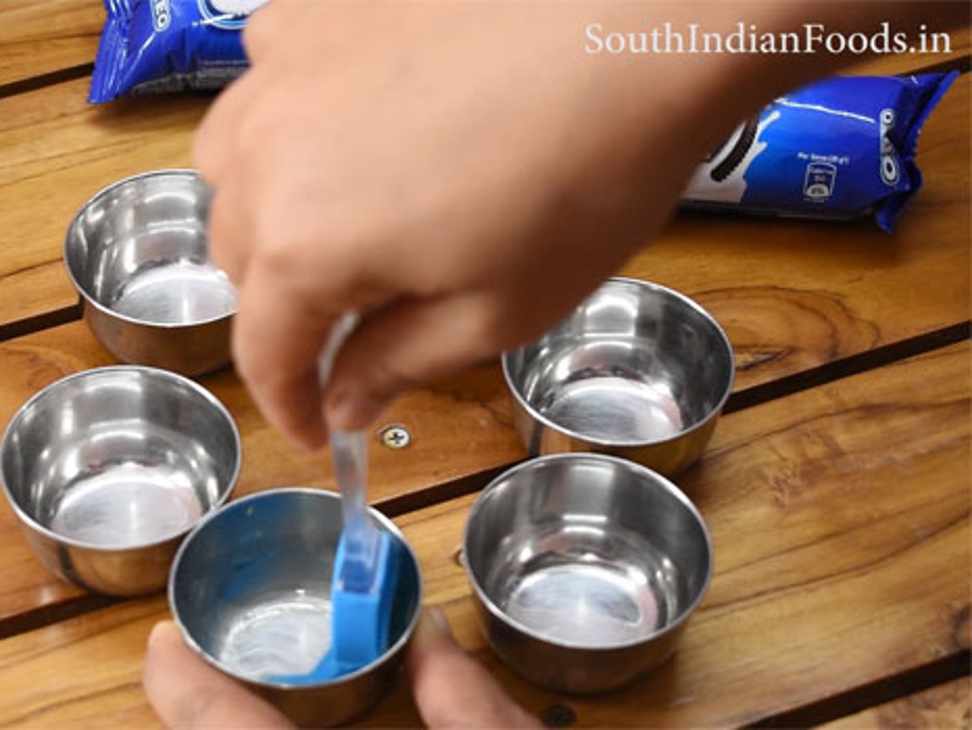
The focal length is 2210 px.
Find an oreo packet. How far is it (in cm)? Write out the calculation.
Location: (824, 151)
Endpoints: (683, 199), (956, 76)
Apparent size = sqrt((956 - 683)^2 + (199 - 76)^2) = 299 px
True size: about 9.3 cm
Depth = focal length * true size / apparent size = 2210 * 9.3 / 299 = 68.7 cm
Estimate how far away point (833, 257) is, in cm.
68.3
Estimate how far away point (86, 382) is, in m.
0.632
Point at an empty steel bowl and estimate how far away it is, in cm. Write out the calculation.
Location: (585, 568)
Endpoints: (464, 543), (703, 593)
Apparent size = sqrt((703 - 464)^2 + (593 - 543)^2) = 244 px
True size: about 6.6 cm
Depth = focal length * true size / apparent size = 2210 * 6.6 / 244 = 59.8 cm
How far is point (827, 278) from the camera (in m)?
0.676
